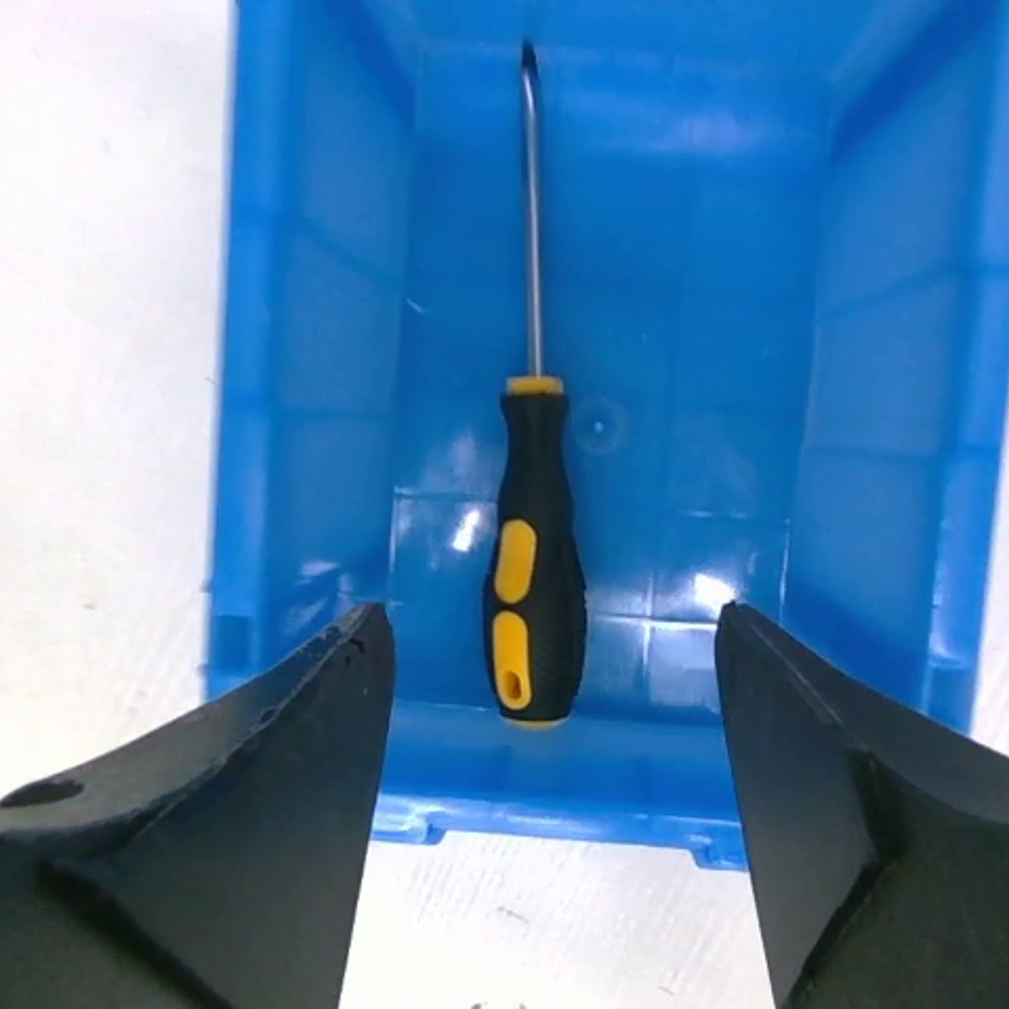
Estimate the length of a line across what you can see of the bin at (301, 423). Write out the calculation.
Actual span ~ 14.9 cm
Edges: (219, 403), (1000, 440)
Apparent span = sqrt((1000 - 219)**2 + (440 - 403)**2) = 782 px
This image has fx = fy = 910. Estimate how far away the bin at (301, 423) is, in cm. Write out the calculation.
Depth = focal length * actual span / apparent span = 910 * 14.9 / 782 = 17.3 cm
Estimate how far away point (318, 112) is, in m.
0.184
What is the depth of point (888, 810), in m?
0.072
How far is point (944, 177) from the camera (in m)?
0.188
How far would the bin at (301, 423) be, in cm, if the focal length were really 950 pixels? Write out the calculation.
Depth = focal length * actual span / apparent span = 950 * 14.9 / 782 = 18.1 cm
